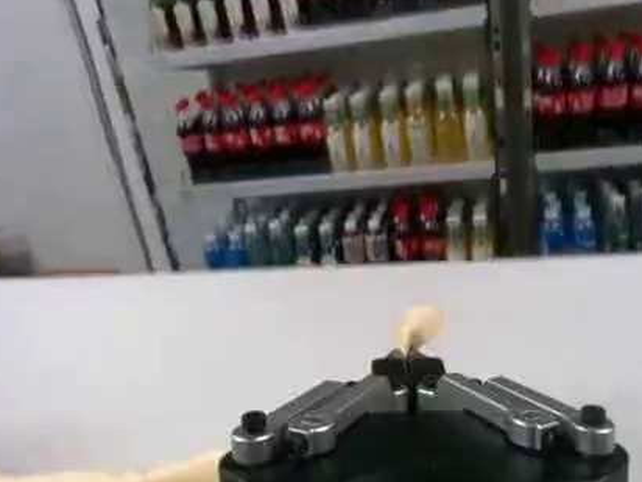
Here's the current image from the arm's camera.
Operator: What is the range offset of the surface at (x=458, y=258) behind the surface at (x=527, y=264)? [feet]
Robot: ~2.6 ft
Operator: Estimate the distance between the camera and the surface at (x=278, y=102). [feet]
Robot: ~4.6 ft
Operator: How far back from the lens is the surface at (x=608, y=27)? [feet]
Robot: ~4.3 ft
Operator: Tell me the distance between the camera and the surface at (x=204, y=228). [feet]
Robot: ~5.8 ft
